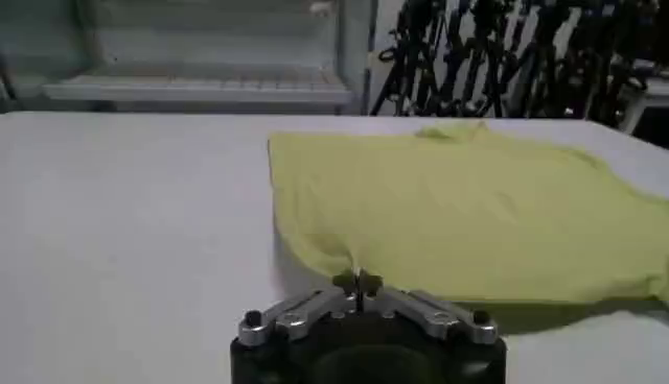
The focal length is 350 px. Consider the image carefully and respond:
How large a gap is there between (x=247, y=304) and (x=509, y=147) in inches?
20.22

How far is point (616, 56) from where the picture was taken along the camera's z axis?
131.5 cm

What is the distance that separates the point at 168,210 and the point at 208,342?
186 mm

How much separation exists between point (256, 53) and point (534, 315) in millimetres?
1356

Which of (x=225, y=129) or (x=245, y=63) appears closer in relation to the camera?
(x=225, y=129)

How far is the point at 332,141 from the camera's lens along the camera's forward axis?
0.55m

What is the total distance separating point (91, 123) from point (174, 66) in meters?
0.80

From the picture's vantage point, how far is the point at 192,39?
129.6cm

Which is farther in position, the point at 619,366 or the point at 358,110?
the point at 358,110

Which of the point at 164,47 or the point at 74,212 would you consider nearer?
the point at 74,212

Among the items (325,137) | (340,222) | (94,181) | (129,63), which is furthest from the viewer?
(129,63)

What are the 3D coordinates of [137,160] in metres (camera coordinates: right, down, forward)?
(-0.272, -0.050, 0.472)

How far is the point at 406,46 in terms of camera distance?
124.7cm

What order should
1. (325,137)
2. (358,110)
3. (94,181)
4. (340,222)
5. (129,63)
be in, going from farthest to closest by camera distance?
(129,63)
(358,110)
(325,137)
(94,181)
(340,222)

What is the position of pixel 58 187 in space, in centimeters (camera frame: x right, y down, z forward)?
(-32.2, -1.1, 39.6)

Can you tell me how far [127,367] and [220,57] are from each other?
1342 millimetres

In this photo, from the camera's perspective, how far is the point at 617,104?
4.342 ft

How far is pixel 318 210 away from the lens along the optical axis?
0.37 meters

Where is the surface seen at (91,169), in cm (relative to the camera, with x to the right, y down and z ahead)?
(-31.3, -3.5, 43.9)

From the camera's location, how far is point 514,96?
5.044ft

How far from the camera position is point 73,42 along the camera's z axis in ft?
3.88

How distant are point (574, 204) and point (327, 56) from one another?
1178mm

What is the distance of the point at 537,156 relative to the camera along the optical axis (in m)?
0.56
